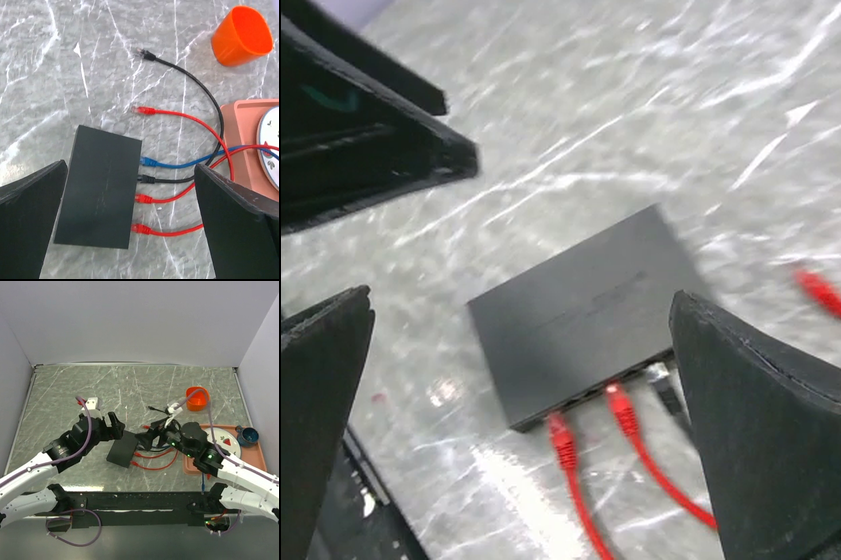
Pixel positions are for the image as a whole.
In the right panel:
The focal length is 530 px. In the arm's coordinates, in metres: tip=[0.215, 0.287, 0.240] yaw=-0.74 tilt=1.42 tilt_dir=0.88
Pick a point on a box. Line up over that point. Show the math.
Box: at (588, 300)
Going straight down, the gripper lands at: (654, 440)
Gap right in the image: about -0.032 m
Gap up in the image: about 0.090 m
Image right, in the arm's axes = (cos(yaw), sin(yaw)) = (cos(-0.74), sin(-0.74)) = (0.738, -0.674)
Image up, in the arm's axes = (-sin(yaw), cos(yaw)) = (0.674, 0.738)
Move = gap right * image right + gap up * image up = -0.032 * (0.738, -0.674) + 0.090 * (0.674, 0.738) = (0.037, 0.088) m
Target = tip + move = (0.215, 0.287) + (0.037, 0.088) = (0.252, 0.375) m
Distance to move = sqrt(0.037^2 + 0.088^2) = 0.095 m
Lined up before the move (within 0.02 m)? 0.095 >= 0.02, so no
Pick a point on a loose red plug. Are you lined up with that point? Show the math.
Loose red plug: at (817, 287)
Going straight down, the gripper lands at: (654, 440)
Gap right in the image: about 0.115 m
Gap up in the image: about 0.086 m
Image right, in the arm's axes = (cos(yaw), sin(yaw)) = (cos(-0.74), sin(-0.74)) = (0.738, -0.674)
Image up, in the arm's axes = (-sin(yaw), cos(yaw)) = (0.674, 0.738)
Move = gap right * image right + gap up * image up = 0.115 * (0.738, -0.674) + 0.086 * (0.674, 0.738) = (0.143, -0.014) m
Target = tip + move = (0.215, 0.287) + (0.143, -0.014) = (0.358, 0.273) m
Distance to move = sqrt(0.143^2 + (-0.014)^2) = 0.144 m
Lined up (within 0.02 m)? 0.144 >= 0.02, so no
